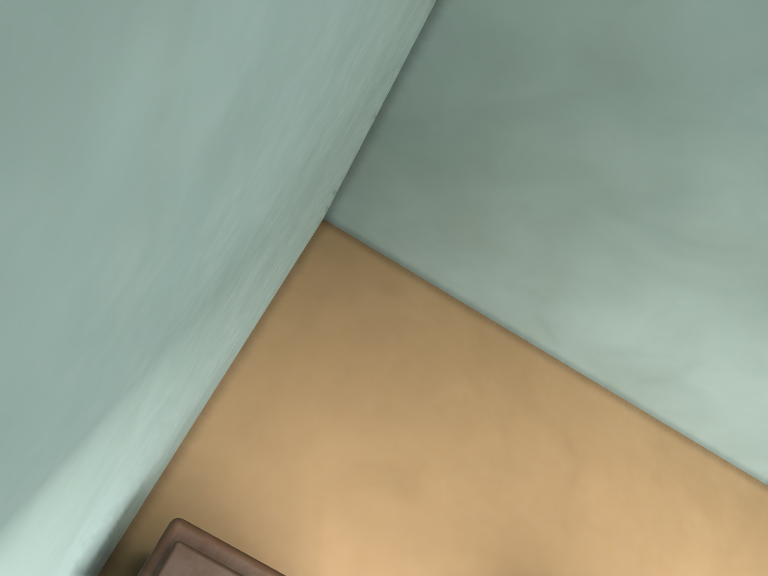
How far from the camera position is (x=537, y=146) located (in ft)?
6.828

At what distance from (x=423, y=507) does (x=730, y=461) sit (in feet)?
4.461

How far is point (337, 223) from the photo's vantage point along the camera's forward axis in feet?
9.035

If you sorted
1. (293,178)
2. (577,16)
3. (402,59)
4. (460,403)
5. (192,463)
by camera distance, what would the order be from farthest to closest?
(460,403)
(192,463)
(402,59)
(577,16)
(293,178)

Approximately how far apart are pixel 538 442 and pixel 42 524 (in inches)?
85.35

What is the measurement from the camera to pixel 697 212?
6.662ft

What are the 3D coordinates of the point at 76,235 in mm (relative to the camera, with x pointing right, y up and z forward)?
(-150, 26, 352)

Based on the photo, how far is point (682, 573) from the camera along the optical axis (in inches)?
103.34

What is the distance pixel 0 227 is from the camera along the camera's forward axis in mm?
271

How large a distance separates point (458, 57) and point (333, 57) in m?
1.248

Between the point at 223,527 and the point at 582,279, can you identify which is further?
the point at 582,279

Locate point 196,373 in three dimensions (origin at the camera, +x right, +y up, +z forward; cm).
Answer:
(-35.8, -16.3, 138.4)

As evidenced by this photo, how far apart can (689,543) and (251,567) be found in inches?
73.33

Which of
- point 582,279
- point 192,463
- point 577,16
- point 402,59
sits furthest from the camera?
point 582,279

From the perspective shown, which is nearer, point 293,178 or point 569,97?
point 293,178

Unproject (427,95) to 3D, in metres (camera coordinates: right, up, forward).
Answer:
(0.126, 0.558, 2.101)

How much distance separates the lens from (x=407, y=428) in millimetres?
2507

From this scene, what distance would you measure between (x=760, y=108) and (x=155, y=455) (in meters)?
1.604

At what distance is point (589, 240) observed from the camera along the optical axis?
2284 millimetres

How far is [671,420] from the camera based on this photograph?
2858mm

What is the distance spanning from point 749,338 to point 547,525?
92.1 centimetres

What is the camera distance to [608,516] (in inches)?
103.31

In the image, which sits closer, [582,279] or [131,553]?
[131,553]
